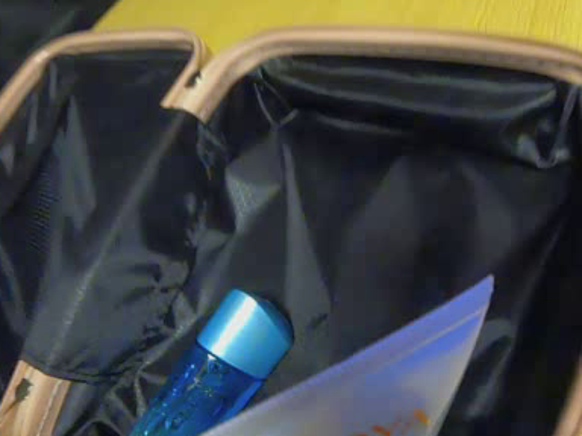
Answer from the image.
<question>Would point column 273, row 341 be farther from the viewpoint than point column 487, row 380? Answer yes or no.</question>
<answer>Yes</answer>
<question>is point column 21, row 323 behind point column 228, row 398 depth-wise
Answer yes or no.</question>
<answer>Yes</answer>
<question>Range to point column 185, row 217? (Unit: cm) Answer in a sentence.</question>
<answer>Point column 185, row 217 appears at a camera distance of 28.0 centimeters.</answer>
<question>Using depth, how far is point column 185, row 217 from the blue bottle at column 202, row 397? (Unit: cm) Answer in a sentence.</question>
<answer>The direct distance between point column 185, row 217 and the blue bottle at column 202, row 397 works out to 11.8 centimeters.</answer>
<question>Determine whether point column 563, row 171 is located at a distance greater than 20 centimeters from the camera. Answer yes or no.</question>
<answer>Yes</answer>
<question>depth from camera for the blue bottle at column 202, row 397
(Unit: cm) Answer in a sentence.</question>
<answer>The blue bottle at column 202, row 397 has a depth from the camera of 21.9 centimeters.</answer>
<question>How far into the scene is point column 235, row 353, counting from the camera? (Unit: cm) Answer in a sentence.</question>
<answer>Point column 235, row 353 appears at a camera distance of 22.8 centimeters.</answer>
